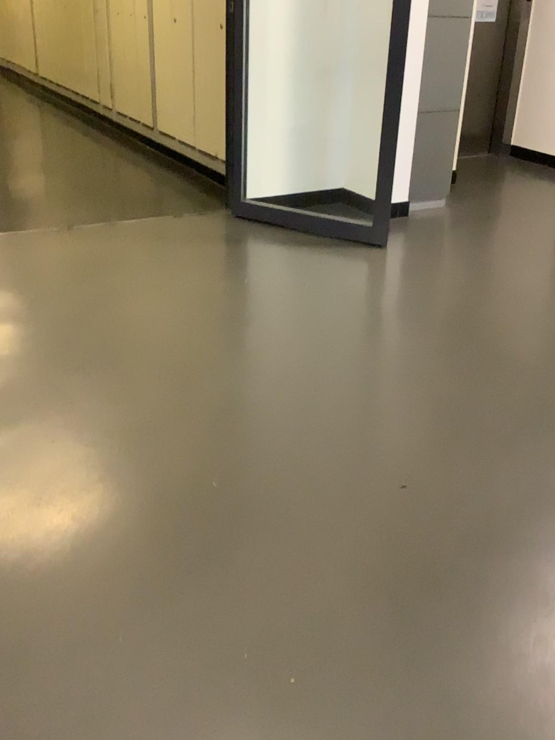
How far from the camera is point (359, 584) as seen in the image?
1718 mm

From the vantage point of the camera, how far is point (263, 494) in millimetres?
2005

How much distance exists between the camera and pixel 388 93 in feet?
13.6

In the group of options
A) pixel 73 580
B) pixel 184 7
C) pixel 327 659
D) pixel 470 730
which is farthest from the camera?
pixel 184 7

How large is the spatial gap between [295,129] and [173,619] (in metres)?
3.40

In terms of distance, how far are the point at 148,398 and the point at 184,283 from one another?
1033 millimetres

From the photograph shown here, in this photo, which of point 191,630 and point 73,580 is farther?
point 73,580

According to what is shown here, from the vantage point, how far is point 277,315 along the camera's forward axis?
305 cm

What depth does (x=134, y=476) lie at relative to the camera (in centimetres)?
206

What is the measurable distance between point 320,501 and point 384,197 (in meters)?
2.70

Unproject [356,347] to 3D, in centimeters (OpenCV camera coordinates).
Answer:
(29, -8, 280)

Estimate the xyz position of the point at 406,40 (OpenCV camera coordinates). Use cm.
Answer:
(69, -178, 402)

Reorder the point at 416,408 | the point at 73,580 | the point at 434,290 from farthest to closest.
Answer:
the point at 434,290 → the point at 416,408 → the point at 73,580

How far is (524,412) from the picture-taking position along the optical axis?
2.40 metres

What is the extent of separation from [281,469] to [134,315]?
1.18 metres

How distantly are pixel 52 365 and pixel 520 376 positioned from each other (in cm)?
160

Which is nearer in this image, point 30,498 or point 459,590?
point 459,590

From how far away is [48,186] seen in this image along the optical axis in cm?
473

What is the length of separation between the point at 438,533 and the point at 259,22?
3.15 metres

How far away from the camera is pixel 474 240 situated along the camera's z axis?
4.07 meters

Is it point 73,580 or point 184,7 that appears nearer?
point 73,580

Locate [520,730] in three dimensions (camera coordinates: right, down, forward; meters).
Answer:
(0.43, 0.64, 1.39)

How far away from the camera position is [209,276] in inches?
136
